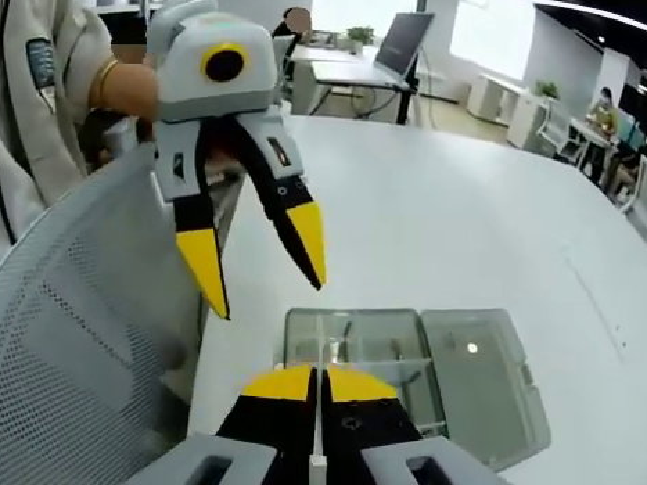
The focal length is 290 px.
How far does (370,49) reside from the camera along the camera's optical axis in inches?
111.85

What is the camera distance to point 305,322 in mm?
244

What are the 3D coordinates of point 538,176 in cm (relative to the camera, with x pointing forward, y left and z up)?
(65.5, -61.0, 18.3)

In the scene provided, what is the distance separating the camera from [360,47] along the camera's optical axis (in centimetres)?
255.0

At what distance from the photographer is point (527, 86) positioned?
3.629 metres

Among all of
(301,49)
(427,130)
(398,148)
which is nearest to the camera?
(398,148)

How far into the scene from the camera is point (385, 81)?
733 millimetres

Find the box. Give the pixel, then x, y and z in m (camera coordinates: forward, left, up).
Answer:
[485,384], at (0.215, -0.147, -0.130)

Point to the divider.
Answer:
[322,342]

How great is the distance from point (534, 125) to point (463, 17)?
2226mm

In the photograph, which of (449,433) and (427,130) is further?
(427,130)

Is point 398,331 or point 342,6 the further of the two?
point 342,6

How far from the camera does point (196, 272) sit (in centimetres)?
14.8

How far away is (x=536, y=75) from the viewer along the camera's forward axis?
345.4cm

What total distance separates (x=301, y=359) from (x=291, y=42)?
2790mm

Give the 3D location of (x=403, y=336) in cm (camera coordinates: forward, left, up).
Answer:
(26.2, -7.6, -8.9)

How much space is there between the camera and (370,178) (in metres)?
0.508

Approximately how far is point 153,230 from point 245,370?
0.534ft

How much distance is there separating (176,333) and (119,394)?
95 mm
